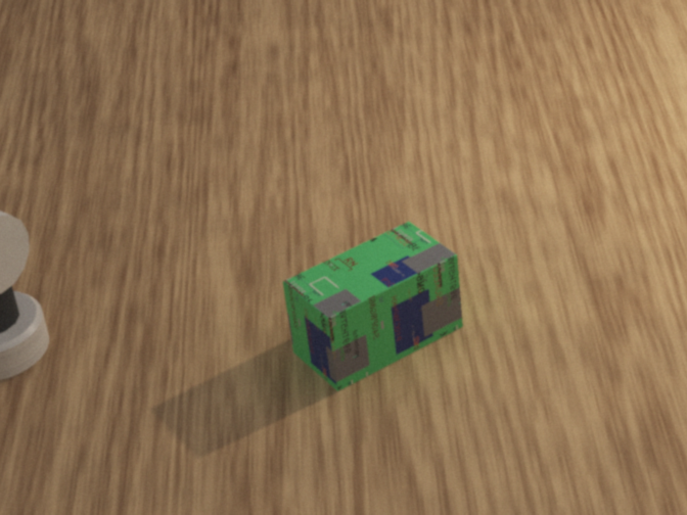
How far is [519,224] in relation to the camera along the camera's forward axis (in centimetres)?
144.8

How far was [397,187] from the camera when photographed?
4.976ft

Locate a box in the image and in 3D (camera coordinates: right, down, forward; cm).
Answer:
(373, 305), at (2.3, 3.6, 126.7)

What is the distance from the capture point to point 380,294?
1266 mm

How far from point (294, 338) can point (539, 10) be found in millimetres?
612

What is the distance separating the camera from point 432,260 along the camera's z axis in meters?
1.293

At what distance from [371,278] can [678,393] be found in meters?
0.247

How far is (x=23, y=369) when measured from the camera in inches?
52.85

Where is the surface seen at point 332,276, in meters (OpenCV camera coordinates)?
(-0.008, 0.015, 1.289)

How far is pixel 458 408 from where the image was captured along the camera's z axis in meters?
1.257

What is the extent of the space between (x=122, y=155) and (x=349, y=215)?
0.263 m

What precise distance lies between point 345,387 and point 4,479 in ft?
0.885

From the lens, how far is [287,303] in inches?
51.19

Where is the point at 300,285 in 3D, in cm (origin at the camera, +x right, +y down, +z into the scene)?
(-3.4, 2.2, 128.3)

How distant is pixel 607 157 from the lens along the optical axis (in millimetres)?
1520
